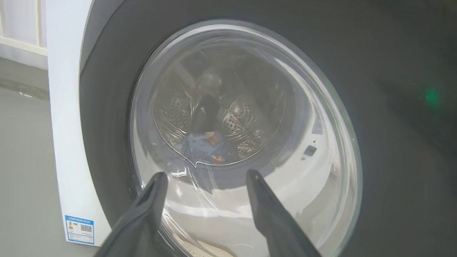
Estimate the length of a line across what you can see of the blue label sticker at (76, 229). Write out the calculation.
True size ≈ 7.3 cm
Opposite edges: (65, 228), (94, 232)
Size in pixels = √((94 − 65)² + (232 − 228)²) = 29 px
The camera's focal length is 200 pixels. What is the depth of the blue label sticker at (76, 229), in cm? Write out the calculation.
Depth = focal length × true size / size in pixels = 200 × 7.3 / 29 = 50.3 cm
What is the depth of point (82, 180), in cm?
40.7
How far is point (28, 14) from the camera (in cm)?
81.0
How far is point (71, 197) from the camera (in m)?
0.431
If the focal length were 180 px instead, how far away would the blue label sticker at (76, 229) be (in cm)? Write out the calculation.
Depth = focal length × true size / size in pixels = 180 × 7.3 / 29 = 45.3 cm
